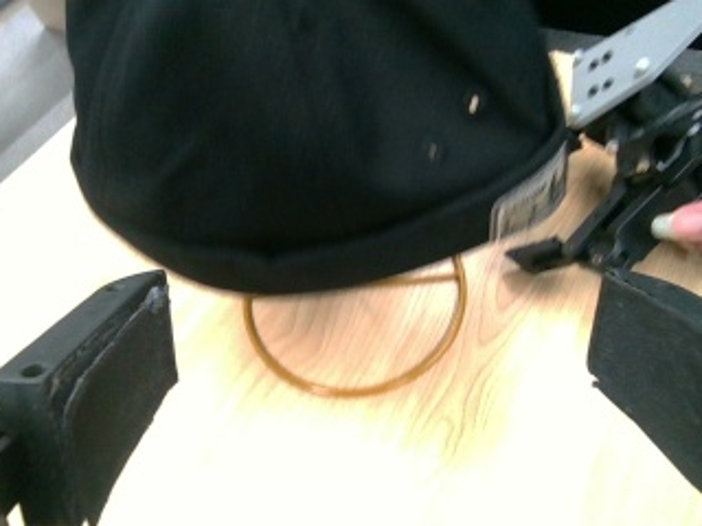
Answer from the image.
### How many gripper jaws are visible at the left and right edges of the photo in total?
Two jaws.

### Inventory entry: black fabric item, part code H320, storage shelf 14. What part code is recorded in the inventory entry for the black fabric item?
The recorded part code is H320.

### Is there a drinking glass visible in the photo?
No.

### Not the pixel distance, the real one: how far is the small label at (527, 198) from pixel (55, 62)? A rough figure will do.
Around 1939 millimetres.

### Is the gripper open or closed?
Open.

